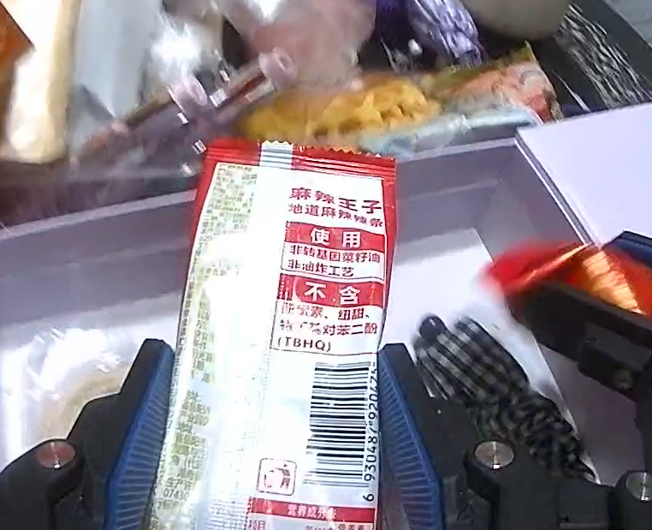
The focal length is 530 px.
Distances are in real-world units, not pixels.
- the spot at pixel <263, 221> ↔ the spot at pixel <496, 27> distance: 0.288 m
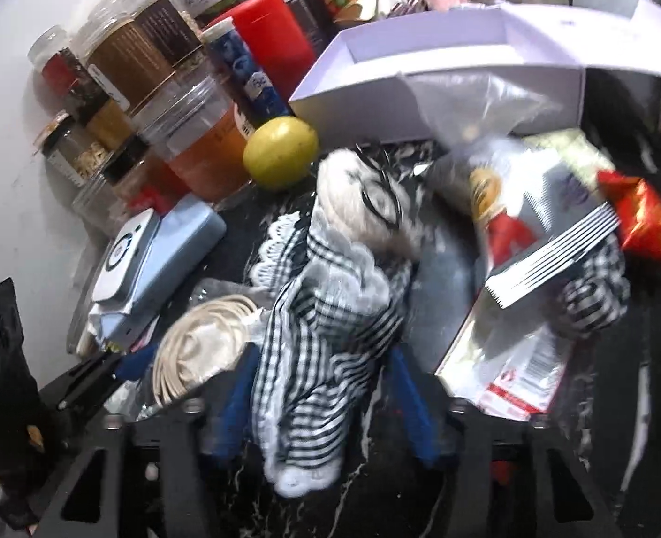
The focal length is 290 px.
- the spot at pixel <225, 171> ↔ the spot at pixel <155, 356> distance: 0.155 m
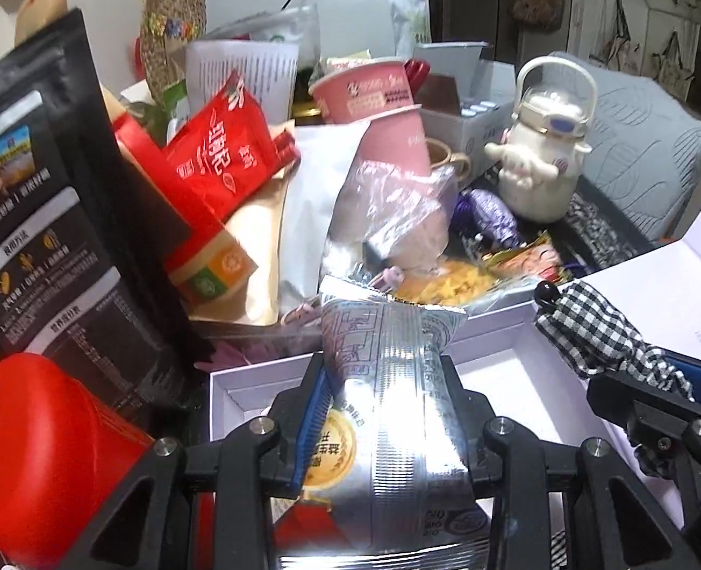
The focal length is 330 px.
- the spot at pixel <430, 134> ↔ the spot at pixel <470, 29> distance: 3.169 m
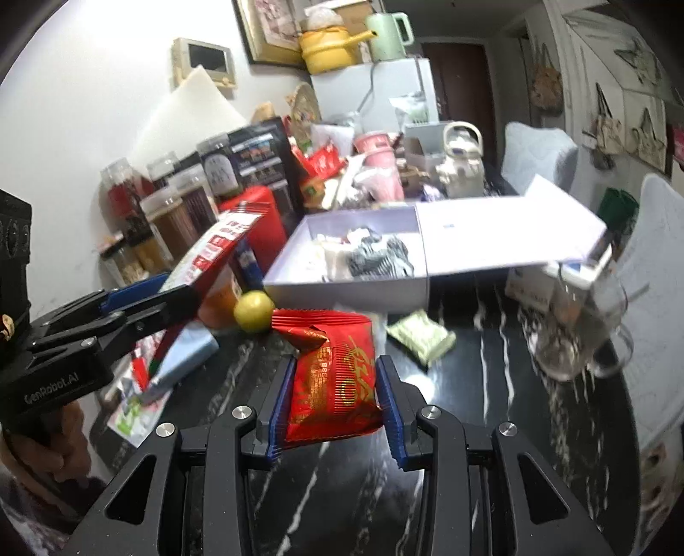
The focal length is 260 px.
- the spot at pixel <182, 378> ↔ the spot at pixel <142, 163> distance: 0.400 m
